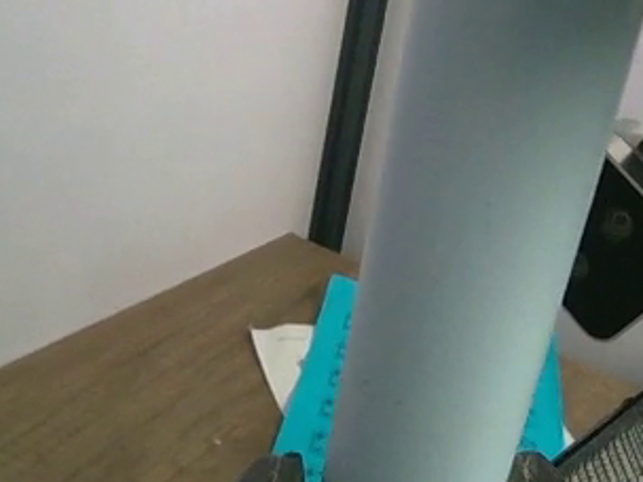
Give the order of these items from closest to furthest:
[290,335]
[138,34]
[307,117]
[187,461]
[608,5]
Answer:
[608,5] < [187,461] < [138,34] < [290,335] < [307,117]

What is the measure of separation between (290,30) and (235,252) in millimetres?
221

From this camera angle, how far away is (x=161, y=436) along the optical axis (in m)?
0.584

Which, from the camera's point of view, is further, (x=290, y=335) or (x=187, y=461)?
(x=290, y=335)

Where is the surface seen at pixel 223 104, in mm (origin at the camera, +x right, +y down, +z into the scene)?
(-84, -118, 723)

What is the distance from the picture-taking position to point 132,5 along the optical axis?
59.8 centimetres

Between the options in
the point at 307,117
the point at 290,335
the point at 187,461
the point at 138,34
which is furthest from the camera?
the point at 307,117

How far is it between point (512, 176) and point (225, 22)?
2.134ft

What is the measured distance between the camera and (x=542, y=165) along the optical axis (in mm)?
66

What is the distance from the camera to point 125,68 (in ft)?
2.022

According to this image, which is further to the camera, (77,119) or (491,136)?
(77,119)

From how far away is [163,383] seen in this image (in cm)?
63.7

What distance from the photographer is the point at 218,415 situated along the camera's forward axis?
612 mm

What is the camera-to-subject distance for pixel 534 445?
62.1 centimetres

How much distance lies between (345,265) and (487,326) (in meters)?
0.778

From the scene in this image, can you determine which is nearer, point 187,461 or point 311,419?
point 187,461

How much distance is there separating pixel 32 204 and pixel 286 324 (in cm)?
24.2

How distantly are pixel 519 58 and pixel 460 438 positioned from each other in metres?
0.036

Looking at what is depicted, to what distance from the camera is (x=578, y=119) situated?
0.214ft

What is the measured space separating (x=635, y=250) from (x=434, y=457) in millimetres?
130

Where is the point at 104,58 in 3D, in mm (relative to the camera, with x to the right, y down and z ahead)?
(-153, -130, 597)

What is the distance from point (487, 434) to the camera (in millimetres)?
79

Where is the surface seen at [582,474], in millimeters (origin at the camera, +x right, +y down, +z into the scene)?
(42, 38, 132)
